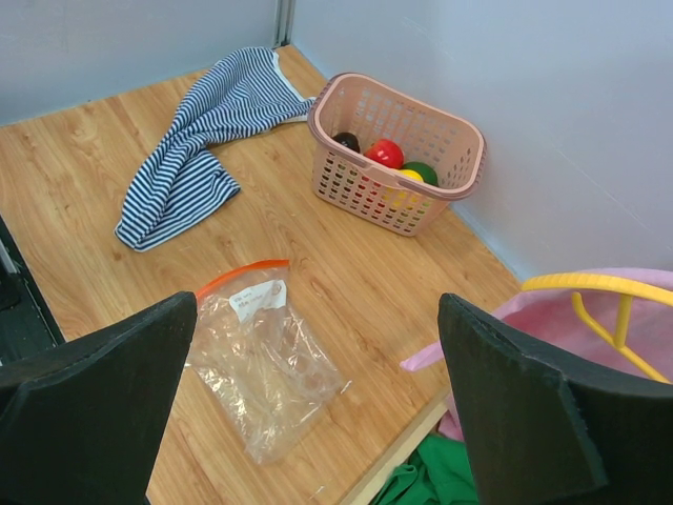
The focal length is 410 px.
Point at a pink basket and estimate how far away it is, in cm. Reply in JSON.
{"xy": [353, 104], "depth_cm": 78.0}
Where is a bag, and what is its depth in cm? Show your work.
Pixel: (256, 352)
Opposite edges: (220, 276), (295, 442)
Span in pixels = sqrt((295 - 220)^2 + (442 - 276)^2) = 182 px
Physical span ≈ 27.3 cm
Distance = focal length * physical span / span in pixels = 410 * 27.3 / 182 = 61.5 cm
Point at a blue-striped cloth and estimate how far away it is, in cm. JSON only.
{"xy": [244, 95], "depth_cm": 88.2}
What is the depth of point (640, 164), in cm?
56.9
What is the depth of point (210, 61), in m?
0.970
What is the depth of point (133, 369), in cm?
10.4
